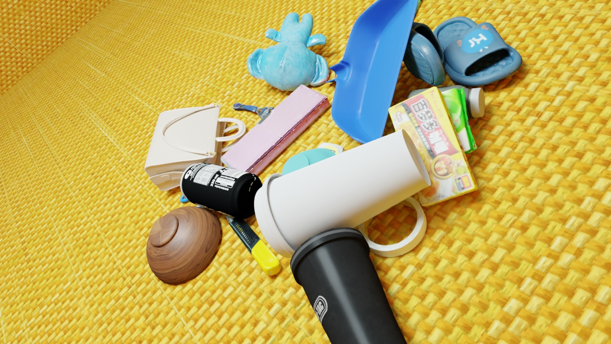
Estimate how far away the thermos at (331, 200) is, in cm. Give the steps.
Edges: (259, 227), (419, 152)
True size across the line of sight ~ 24.3 cm
Size in the image = sqrt((419 - 259)**2 + (227 - 152)**2) = 177 px
Focal length ~ 440 px
Depth = focal length * true size / size in the image = 440 * 24.3 / 177 = 60.4 cm
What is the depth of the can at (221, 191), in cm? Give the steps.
Edges: (181, 179), (254, 198)
True size across the line of sight ~ 13.5 cm
Size in the image = sqrt((254 - 181)**2 + (198 - 179)**2) = 75 px
Depth = focal length * true size / size in the image = 440 * 13.5 / 75 = 79.2 cm
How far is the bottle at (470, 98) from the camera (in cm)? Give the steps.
Edges: (408, 95), (484, 103)
True size across the line of sight ~ 11.9 cm
Size in the image = sqrt((484 - 408)**2 + (103 - 95)**2) = 76 px
Depth = focal length * true size / size in the image = 440 * 11.9 / 76 = 68.9 cm
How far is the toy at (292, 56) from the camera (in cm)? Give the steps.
Edges: (246, 65), (328, 65)
True size across the line of sight ~ 17.8 cm
Size in the image = 328 - 246 = 82 px
Depth = focal length * true size / size in the image = 440 * 17.8 / 82 = 95.5 cm
